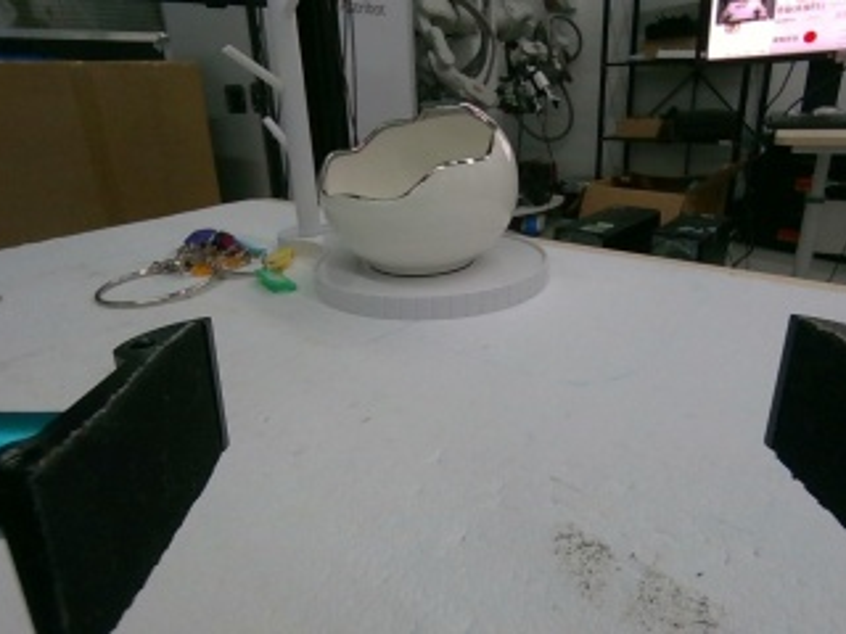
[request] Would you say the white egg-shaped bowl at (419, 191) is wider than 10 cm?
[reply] yes
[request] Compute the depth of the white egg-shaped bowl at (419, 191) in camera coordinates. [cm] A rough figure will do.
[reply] 33
